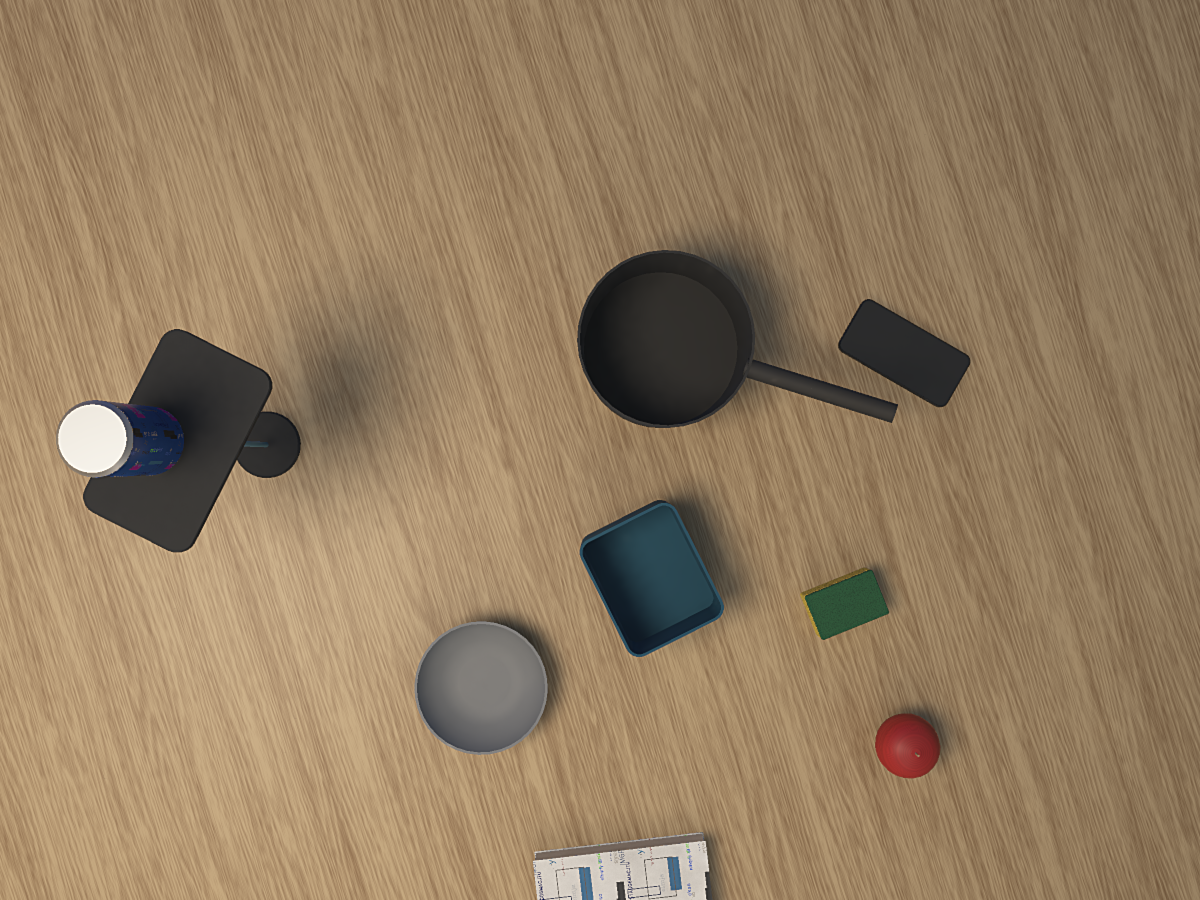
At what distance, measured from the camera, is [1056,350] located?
4.374 ft

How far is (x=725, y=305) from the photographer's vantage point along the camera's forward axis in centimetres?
132.1

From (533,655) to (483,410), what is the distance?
30.3 centimetres

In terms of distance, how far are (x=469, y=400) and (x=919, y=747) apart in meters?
0.673

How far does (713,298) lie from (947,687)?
1.824 feet

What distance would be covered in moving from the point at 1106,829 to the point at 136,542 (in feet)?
4.064

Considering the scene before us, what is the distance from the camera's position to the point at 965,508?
1332mm

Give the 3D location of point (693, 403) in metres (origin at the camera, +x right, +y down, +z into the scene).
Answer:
(0.114, -0.057, 1.329)

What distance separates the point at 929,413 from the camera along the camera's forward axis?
1333 millimetres

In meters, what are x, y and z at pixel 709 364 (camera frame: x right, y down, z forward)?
(0.134, -0.105, 1.329)

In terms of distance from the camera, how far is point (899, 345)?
132.5cm

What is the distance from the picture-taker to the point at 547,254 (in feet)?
4.378

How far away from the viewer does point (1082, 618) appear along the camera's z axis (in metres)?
1.331

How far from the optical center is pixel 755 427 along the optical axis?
1.333 m
